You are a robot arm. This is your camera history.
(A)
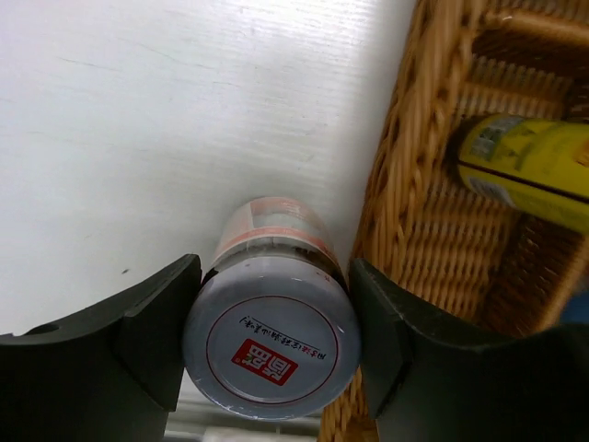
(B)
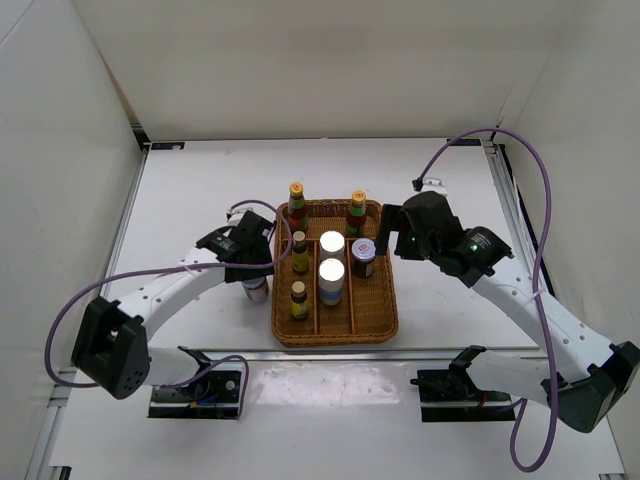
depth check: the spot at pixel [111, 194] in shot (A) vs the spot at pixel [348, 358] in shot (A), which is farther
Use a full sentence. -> Of the spot at pixel [111, 194] in shot (A) and the spot at pixel [348, 358] in shot (A), the one farther from the camera is the spot at pixel [111, 194] in shot (A).
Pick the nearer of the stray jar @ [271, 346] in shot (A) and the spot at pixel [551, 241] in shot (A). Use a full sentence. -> Comparing the stray jar @ [271, 346] in shot (A) and the spot at pixel [551, 241] in shot (A), the smaller distance from the camera belongs to the stray jar @ [271, 346] in shot (A).
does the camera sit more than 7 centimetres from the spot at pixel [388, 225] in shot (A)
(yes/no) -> Yes
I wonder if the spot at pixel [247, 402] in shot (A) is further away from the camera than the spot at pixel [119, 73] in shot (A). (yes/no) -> No
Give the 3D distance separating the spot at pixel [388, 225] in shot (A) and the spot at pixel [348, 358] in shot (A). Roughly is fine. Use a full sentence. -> The Euclidean distance from the spot at pixel [388, 225] in shot (A) to the spot at pixel [348, 358] in shot (A) measures 8 centimetres.
